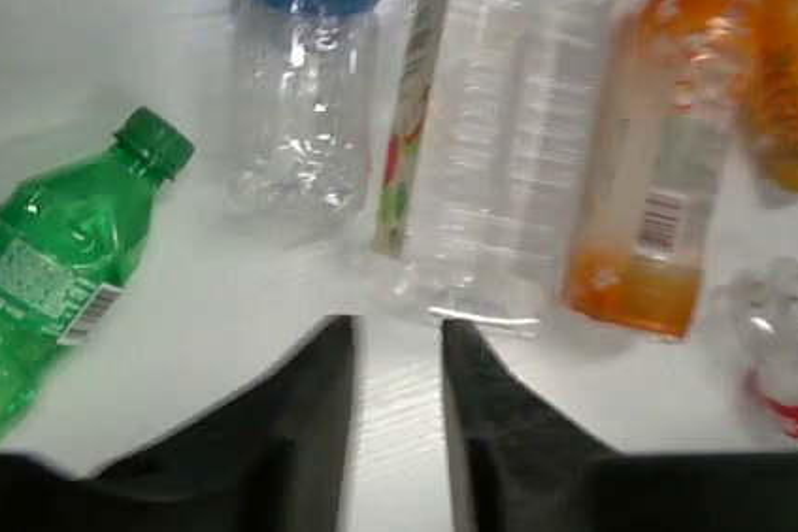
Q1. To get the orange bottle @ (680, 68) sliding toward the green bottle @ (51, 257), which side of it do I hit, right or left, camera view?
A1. Right.

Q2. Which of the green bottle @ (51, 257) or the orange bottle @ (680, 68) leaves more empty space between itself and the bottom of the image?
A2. The orange bottle.

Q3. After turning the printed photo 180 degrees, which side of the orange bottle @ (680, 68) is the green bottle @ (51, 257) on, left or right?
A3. Right.

